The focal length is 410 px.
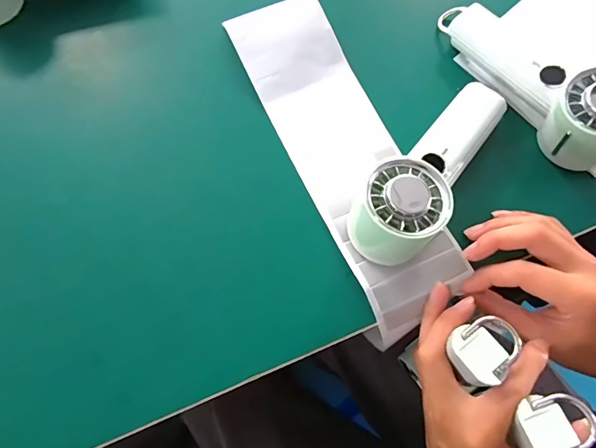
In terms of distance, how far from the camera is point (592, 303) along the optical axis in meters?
0.268

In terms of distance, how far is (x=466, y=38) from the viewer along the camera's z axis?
1.184ft

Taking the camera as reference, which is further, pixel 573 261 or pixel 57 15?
pixel 57 15

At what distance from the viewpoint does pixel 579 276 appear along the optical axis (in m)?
0.276

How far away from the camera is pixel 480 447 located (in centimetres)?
27.4

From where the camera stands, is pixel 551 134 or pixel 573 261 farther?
pixel 551 134

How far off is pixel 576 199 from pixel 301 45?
278 millimetres

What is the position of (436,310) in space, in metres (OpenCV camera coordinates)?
(0.105, 0.064, 0.307)

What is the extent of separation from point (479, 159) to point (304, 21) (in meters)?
0.200

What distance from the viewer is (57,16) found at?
1.369 feet

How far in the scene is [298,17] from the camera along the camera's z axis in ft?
1.222

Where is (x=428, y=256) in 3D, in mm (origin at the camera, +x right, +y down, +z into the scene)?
(108, 26, 333)

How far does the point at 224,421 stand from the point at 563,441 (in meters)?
0.334

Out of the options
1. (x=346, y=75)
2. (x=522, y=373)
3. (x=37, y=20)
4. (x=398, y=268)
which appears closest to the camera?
(x=522, y=373)

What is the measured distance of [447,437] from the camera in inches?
11.76

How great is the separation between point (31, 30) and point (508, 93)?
1.529ft

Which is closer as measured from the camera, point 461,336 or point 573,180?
point 461,336

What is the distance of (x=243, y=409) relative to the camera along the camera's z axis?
0.453m

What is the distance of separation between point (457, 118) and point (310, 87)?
0.132 meters

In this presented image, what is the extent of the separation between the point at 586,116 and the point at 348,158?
18.5 cm

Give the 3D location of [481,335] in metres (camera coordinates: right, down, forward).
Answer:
(0.124, 0.074, 0.274)

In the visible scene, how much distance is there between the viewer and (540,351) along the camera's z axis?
11.12 inches

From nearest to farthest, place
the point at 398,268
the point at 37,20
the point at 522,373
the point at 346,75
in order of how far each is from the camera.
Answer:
the point at 522,373 → the point at 398,268 → the point at 346,75 → the point at 37,20
